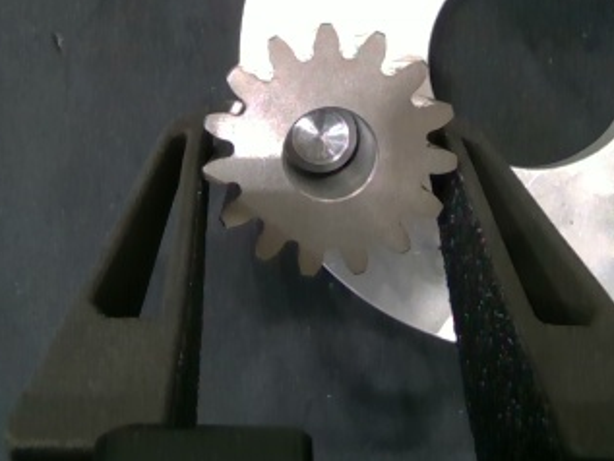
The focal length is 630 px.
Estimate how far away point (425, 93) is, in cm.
12.3
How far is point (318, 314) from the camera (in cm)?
15.8
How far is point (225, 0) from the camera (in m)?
0.155
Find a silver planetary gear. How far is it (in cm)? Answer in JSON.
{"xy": [332, 161], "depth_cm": 11.3}
